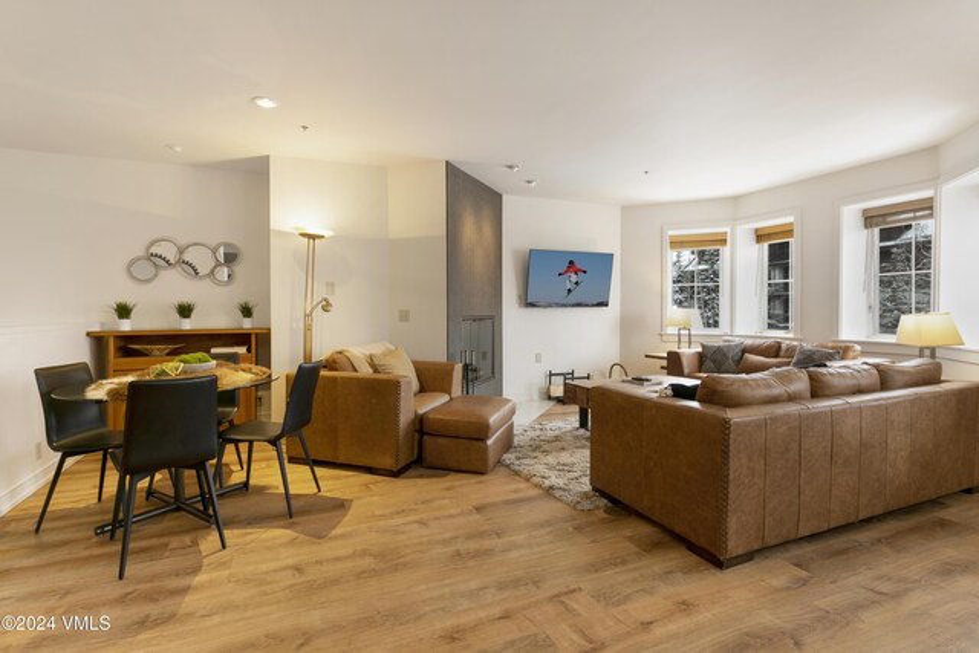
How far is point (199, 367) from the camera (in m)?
2.746
